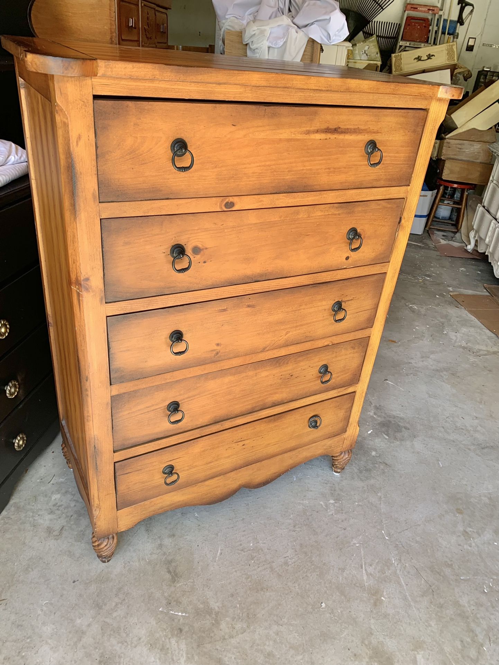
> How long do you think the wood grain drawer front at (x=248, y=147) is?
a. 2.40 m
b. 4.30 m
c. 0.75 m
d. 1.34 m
c
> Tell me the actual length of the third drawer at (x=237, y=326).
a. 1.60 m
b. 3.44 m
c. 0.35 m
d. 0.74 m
d
